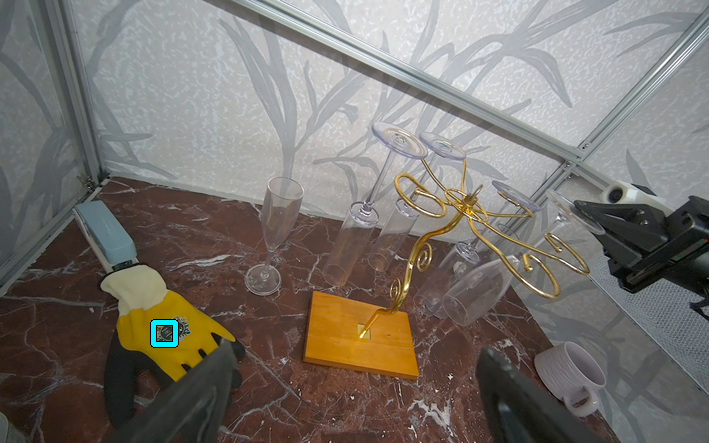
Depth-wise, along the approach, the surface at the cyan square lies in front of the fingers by 175 mm.
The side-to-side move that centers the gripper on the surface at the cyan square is 258 mm left.
